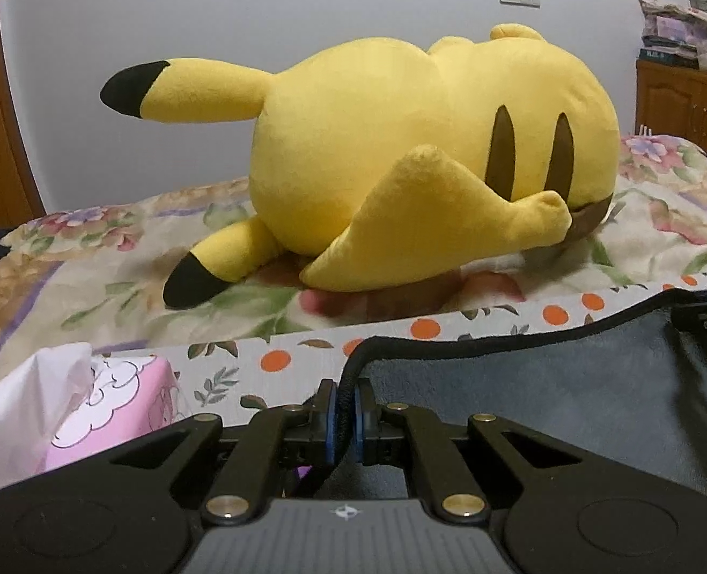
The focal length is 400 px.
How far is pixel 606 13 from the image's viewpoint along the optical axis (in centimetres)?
109.6

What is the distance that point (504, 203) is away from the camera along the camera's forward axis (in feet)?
0.92

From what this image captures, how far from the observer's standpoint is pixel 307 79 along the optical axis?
12.28 inches

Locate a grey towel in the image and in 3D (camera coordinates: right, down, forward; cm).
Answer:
[532, 392], at (10.2, 5.9, 20.6)

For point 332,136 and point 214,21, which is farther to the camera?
point 214,21

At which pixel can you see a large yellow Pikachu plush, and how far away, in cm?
(431, 156), 23.4 cm

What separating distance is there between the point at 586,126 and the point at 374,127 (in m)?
0.20

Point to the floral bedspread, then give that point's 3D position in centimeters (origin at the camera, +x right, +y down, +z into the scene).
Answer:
(93, 274), at (-34.0, -1.9, 44.2)

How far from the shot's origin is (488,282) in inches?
13.88

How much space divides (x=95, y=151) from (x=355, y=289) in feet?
4.80

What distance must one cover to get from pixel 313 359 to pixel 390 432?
0.554 feet

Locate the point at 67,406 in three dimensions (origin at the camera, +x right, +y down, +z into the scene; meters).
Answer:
(-0.138, 0.057, 0.150)

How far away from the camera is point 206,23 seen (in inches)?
42.53

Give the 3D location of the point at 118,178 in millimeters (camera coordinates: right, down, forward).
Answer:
(-914, -429, 1327)

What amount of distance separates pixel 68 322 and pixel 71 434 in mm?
286

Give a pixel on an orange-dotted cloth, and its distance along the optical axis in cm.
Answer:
[286,359], 26.8 cm

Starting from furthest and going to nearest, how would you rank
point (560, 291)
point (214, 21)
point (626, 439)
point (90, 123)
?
1. point (90, 123)
2. point (214, 21)
3. point (560, 291)
4. point (626, 439)

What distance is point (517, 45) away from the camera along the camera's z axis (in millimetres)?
330

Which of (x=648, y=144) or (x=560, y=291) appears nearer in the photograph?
(x=560, y=291)

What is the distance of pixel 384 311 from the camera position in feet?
1.08

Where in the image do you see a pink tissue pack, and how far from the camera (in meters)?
(103,402), 0.161 meters

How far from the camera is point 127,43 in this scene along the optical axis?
1060mm
